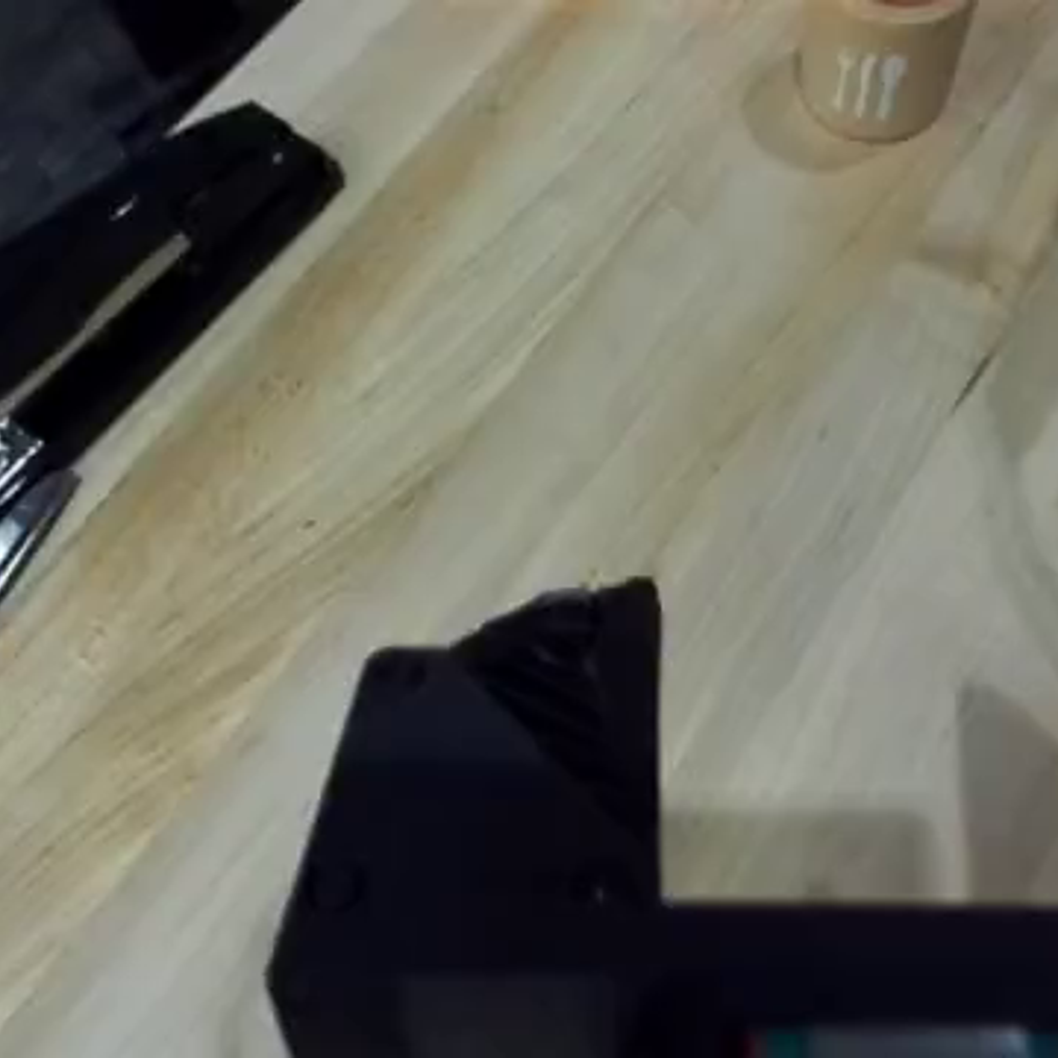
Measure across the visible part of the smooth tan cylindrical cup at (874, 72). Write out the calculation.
Actual size ≈ 5.9 cm
Edge pixels: (794, 72), (953, 72)
Size in pixels = 953 − 794 = 159 px
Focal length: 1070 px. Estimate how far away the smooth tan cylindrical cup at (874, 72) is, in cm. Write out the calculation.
Distance from the camera = focal length × actual size / size in pixels = 1070 × 5.9 / 159 = 39.7 cm
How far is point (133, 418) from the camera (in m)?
0.376
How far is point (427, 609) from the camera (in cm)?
35.0
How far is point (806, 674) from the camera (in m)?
0.340
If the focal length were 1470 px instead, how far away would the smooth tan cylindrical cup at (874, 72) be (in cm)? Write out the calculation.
Distance from the camera = focal length × actual size / size in pixels = 1470 × 5.9 / 159 = 54.5 cm
